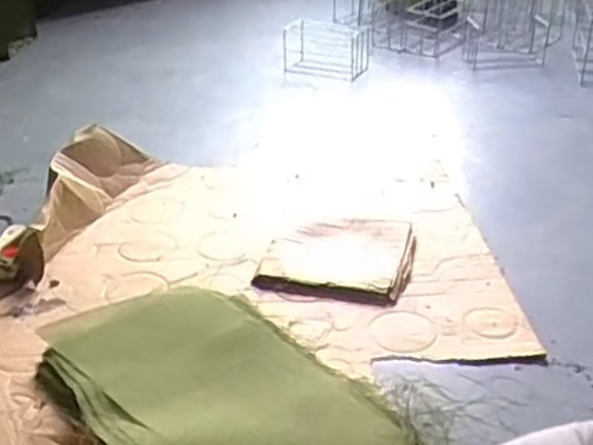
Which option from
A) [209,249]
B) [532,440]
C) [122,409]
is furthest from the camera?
[209,249]

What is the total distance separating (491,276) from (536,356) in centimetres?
23.7

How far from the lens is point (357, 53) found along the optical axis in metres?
2.582

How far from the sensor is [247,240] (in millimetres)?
1764

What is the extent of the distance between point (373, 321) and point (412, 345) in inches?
3.42

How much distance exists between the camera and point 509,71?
241.2cm

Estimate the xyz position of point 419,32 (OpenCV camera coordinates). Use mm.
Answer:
(421, -650, 2694)

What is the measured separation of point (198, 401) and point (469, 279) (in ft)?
2.021

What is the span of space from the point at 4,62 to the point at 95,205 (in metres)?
1.185

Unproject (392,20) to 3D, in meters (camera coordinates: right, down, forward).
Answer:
(0.345, -0.725, 2.821)

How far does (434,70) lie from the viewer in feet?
8.578

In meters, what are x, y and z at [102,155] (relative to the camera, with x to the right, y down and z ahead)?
(-0.455, -0.157, 1.847)

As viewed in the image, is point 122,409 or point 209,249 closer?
point 122,409

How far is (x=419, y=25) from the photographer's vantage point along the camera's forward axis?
2698mm

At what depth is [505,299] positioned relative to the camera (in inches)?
56.91

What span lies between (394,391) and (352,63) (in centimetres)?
157.3

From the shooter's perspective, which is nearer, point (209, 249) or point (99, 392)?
point (99, 392)

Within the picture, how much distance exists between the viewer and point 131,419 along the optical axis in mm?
1133

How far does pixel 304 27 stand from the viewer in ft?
8.250

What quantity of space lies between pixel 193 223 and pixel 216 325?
0.472 meters

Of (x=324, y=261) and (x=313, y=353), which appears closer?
(x=313, y=353)

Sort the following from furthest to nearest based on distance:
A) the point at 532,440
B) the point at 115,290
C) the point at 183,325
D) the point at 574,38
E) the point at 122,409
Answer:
the point at 574,38 → the point at 115,290 → the point at 183,325 → the point at 122,409 → the point at 532,440

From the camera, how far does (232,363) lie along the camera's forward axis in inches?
48.86
